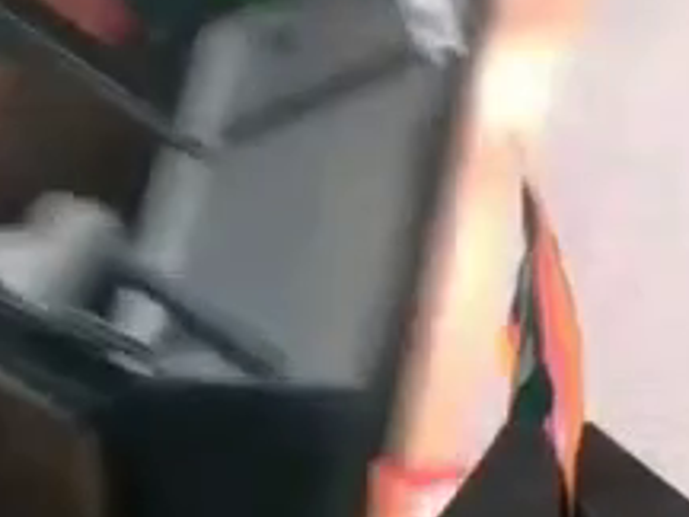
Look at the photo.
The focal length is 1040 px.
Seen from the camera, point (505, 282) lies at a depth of 38 cm.
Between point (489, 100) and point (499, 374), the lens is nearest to point (499, 374).
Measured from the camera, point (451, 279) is 40 cm away.
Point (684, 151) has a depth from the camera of 34 cm.
